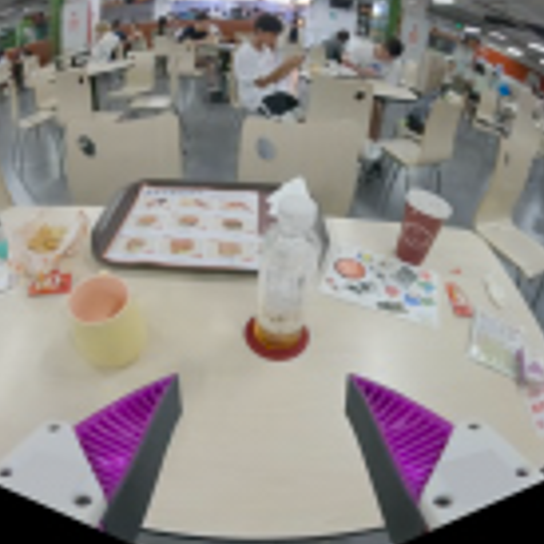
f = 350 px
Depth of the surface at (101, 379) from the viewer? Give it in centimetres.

The depth is 39.7 centimetres.

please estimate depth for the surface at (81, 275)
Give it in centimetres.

Roughly 53.3 centimetres.

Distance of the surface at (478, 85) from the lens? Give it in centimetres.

Close to 469.1 centimetres.

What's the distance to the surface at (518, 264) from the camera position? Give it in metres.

I'd say 1.239 metres.

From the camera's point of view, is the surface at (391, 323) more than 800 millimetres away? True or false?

false

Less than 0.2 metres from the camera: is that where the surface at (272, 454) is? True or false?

false

